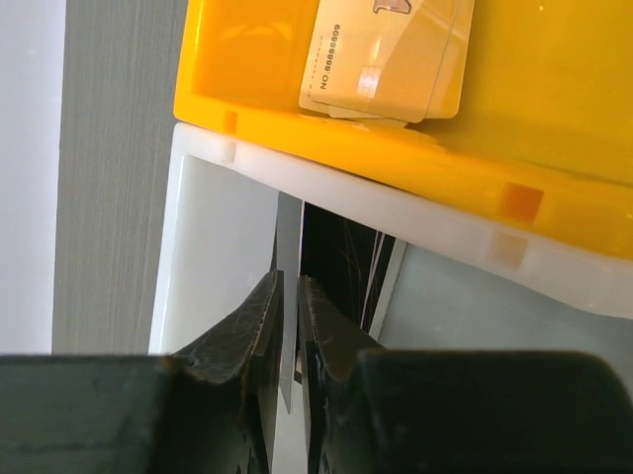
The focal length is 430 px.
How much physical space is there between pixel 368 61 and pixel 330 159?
6.9 cm

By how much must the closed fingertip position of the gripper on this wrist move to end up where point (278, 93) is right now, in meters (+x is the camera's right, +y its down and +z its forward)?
(-0.006, -0.077, 0.027)

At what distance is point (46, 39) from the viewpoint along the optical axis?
412 mm

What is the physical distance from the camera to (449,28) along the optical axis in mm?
141

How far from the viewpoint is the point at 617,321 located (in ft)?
0.45

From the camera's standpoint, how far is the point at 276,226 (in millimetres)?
195

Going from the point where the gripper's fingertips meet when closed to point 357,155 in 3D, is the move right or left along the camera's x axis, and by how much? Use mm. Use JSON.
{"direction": "right", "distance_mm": 20}

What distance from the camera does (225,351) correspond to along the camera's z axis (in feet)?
0.27

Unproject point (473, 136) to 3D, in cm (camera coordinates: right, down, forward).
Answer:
(5.7, -3.7, 15.9)

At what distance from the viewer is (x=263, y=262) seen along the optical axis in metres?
0.20

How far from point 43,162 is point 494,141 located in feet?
1.53

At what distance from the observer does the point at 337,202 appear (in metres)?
0.11

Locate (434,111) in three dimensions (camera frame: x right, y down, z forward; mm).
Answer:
(40, -43, 146)

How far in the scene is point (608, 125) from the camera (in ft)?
0.44

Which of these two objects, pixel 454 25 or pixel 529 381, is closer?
pixel 529 381

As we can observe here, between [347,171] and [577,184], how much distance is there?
5.1cm

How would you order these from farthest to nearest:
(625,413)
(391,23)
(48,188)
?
(48,188), (391,23), (625,413)

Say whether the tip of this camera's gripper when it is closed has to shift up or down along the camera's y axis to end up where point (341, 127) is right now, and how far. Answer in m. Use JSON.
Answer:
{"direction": "up", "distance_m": 0.045}

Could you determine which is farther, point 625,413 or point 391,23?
point 391,23

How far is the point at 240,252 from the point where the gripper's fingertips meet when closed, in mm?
45

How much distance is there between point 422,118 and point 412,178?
6.2cm

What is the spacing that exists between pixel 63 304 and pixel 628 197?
526mm

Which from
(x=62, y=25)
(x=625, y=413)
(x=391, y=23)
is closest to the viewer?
(x=625, y=413)

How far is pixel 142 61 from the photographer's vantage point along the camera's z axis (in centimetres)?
31.6

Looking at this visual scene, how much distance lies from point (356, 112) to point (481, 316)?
92 mm

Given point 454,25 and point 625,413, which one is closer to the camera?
point 625,413

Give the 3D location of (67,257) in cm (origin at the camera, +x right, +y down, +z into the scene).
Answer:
(-26.9, 2.2, 44.8)
